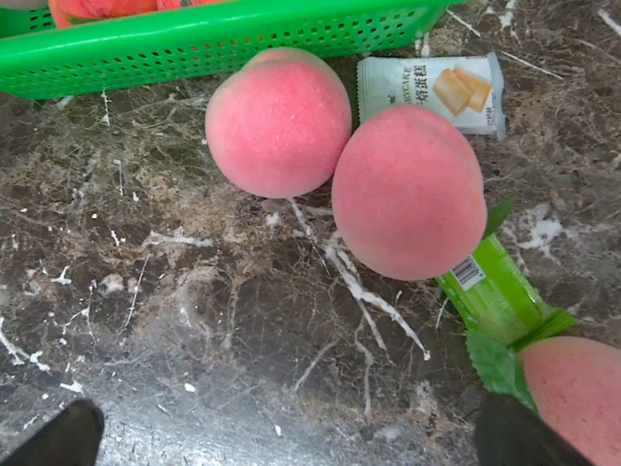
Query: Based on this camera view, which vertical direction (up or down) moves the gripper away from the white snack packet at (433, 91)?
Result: down
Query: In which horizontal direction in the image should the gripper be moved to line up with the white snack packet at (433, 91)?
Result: right
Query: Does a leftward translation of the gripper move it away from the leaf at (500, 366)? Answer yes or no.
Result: yes
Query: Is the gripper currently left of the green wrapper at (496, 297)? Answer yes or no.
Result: yes
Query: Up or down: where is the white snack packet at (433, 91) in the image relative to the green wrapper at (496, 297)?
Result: up
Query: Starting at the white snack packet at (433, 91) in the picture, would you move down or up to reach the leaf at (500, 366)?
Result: down
